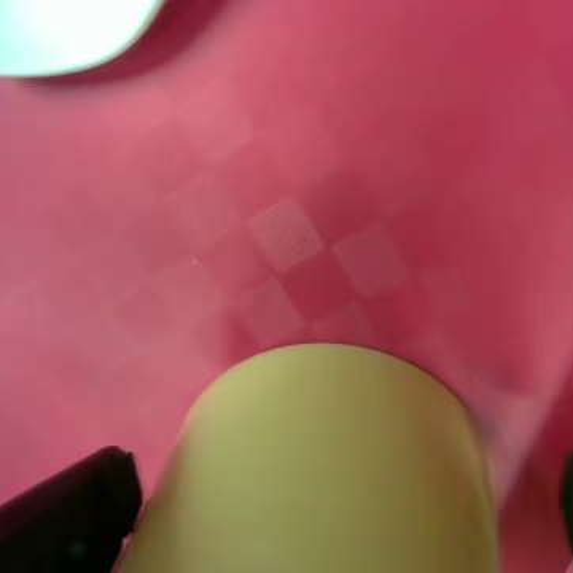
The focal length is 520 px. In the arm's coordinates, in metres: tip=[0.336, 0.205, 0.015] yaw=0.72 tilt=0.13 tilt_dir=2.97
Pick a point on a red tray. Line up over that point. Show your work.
Red tray: pixel (491, 188)
Spot straight below the gripper: (358, 408)
Error right in the image ≈ 0.024 m
Error up in the image ≈ 0.049 m
Image right, in the arm's axes = (cos(yaw), sin(yaw)) = (cos(0.72), sin(0.72)) = (0.752, 0.659)
Image up, in the arm's axes = (-sin(yaw), cos(yaw)) = (-0.659, 0.752)
Move = error right × image right + error up × image up = 0.024 × (0.752, 0.659) + 0.049 × (-0.659, 0.752) = (-0.014, 0.053) m
Goal = tip + move = (0.336, 0.205) + (-0.014, 0.053) = (0.322, 0.258) m
Length of the move = √((-0.014)² + 0.053²) = 0.055 m
Lined up already (within 0.02 m)? 0.055 ≥ 0.02, so no
